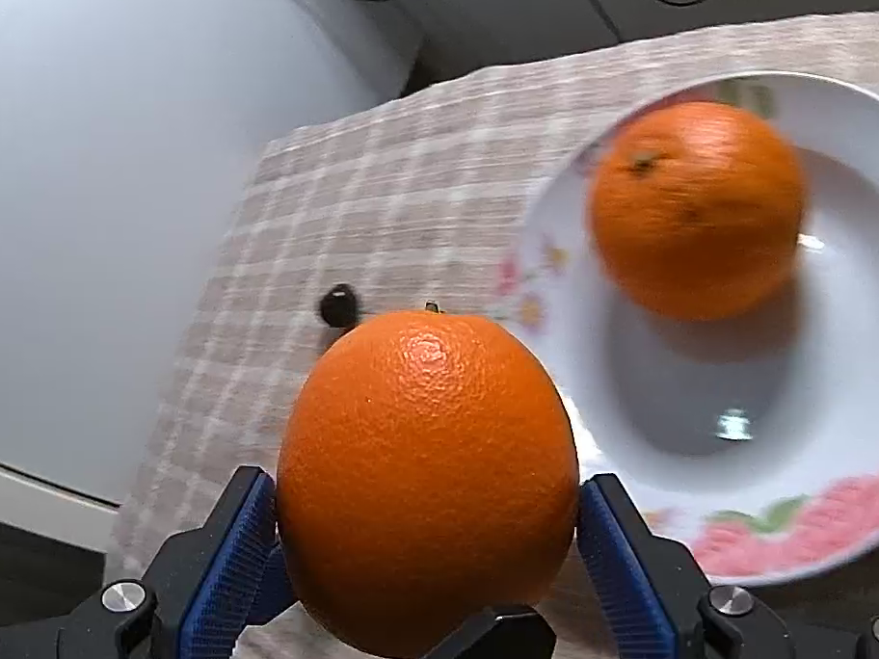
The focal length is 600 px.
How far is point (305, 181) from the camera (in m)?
0.427
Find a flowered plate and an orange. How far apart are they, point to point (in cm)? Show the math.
Flowered plate: pixel (851, 522), depth ≈ 11.5 cm
Orange: pixel (427, 474), depth ≈ 9.8 cm
Gap across the image ≈ 11.1 cm
Depth gap = 11.5 − 9.8 = 1.7 cm
Total distance = √(gap across the image² + depth gap²) = √(11.1² + 1.7²) = 11.2 cm
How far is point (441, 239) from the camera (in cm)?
30.4
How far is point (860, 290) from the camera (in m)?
0.153
